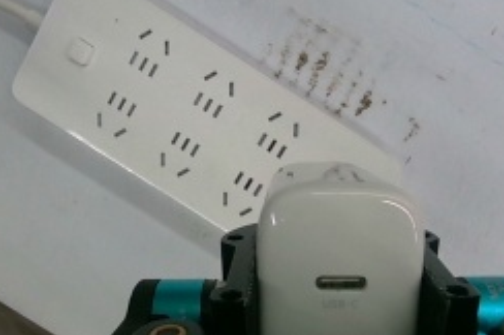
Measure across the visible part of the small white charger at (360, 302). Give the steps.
True size: about 3.0 cm
Edge pixels: (261, 302), (416, 302)
Apparent size = 416 - 261 = 155 px
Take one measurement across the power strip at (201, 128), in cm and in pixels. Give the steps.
True size: about 8.4 cm
Edge pixels: (162, 190), (243, 63)
Apparent size = sqrt((243 - 162)^2 + (190 - 63)^2) = 151 px
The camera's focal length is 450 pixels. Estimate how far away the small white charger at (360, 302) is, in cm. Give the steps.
Distance = focal length * true size / apparent size = 450 * 3.0 / 155 = 8.7 cm
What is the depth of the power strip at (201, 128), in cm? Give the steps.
Distance = focal length * true size / apparent size = 450 * 8.4 / 151 = 25.0 cm
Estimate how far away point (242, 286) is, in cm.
8.2
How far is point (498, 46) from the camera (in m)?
0.262
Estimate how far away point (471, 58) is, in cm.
26.4
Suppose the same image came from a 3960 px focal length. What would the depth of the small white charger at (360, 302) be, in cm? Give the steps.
Distance = focal length * true size / apparent size = 3960 * 3.0 / 155 = 76.6 cm
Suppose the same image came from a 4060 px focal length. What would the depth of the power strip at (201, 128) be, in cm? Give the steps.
Distance = focal length * true size / apparent size = 4060 * 8.4 / 151 = 225.9 cm
